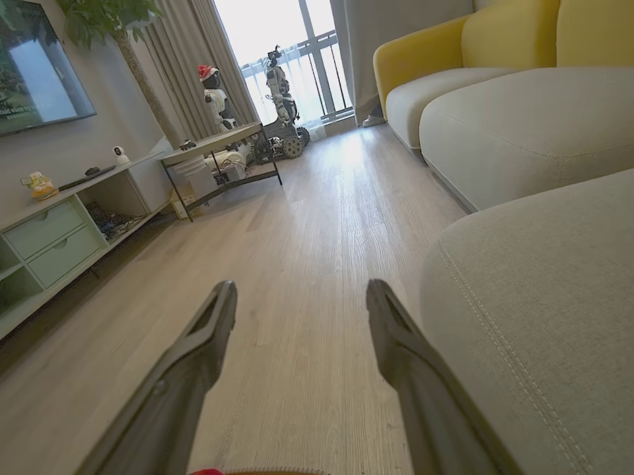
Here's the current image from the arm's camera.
Prompt: Work out how much farther the spot at pixel (92, 278) lies from the camera than the spot at pixel (527, 411) does. No need to be exact. Spell it out.
Response: One hundred fifty-nine centimetres

Prompt: In this image, is the spot at pixel (300, 52) over 540 centimetres away from the camera? True or false?
Response: False

Prompt: Am I right that the spot at pixel (522, 307) is closer to the camera than the spot at pixel (450, 45), or not? True or false?
Response: True

Prompt: Please tell me the depth of the spot at pixel (257, 21) as seen from the camera. No need to be exact. Spell it out.
Response: Three hundred twenty-six centimetres

Prompt: Distance of the spot at pixel (319, 219) from the lens? No need to be exact. Spell it out.
Response: One hundred fifty-seven centimetres

